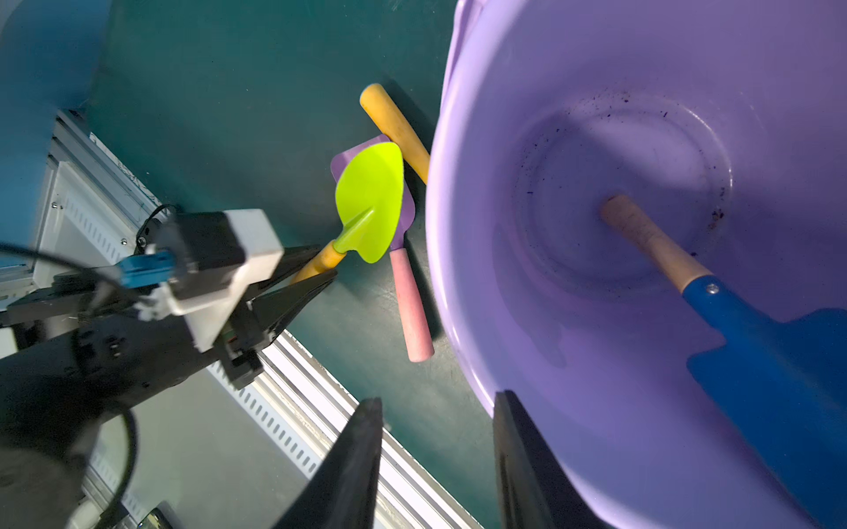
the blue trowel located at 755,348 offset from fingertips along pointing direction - 34 millimeters.
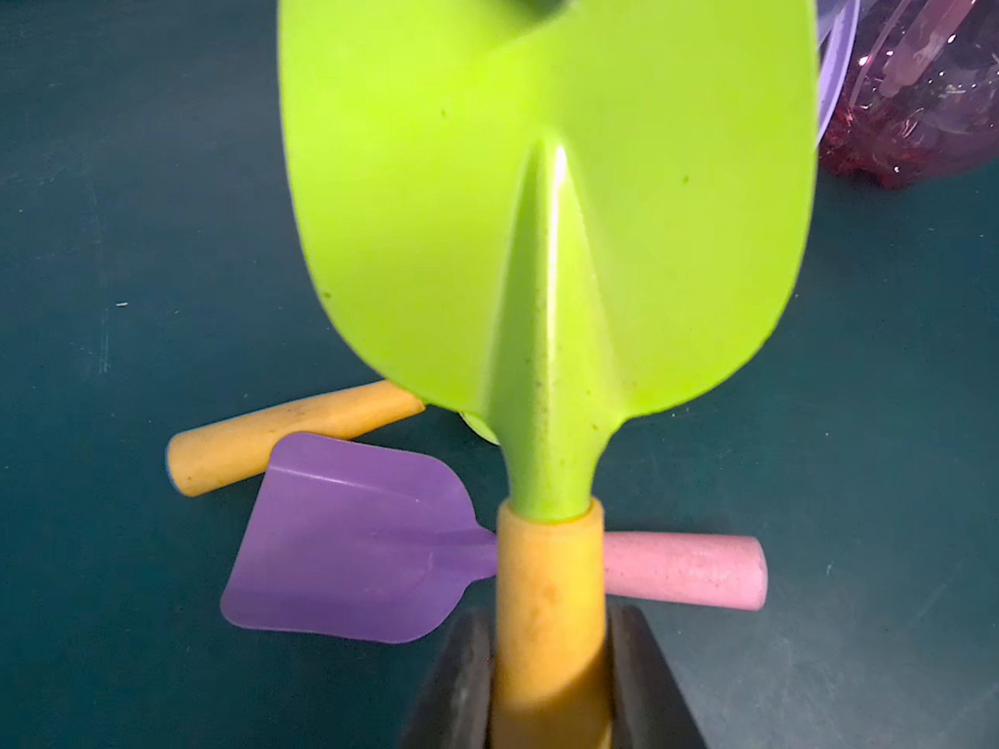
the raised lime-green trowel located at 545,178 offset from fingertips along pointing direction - 8 millimeters.
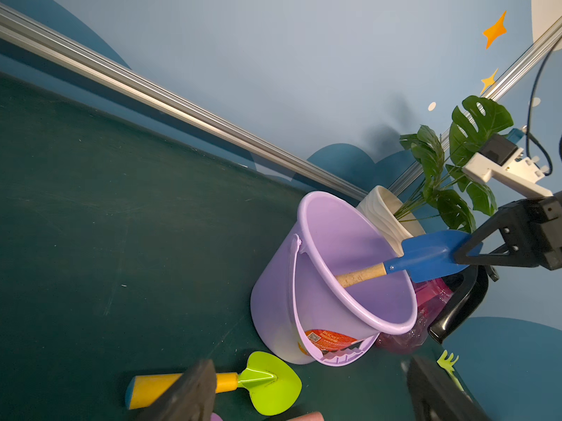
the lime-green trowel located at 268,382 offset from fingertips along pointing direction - 115 millimeters.
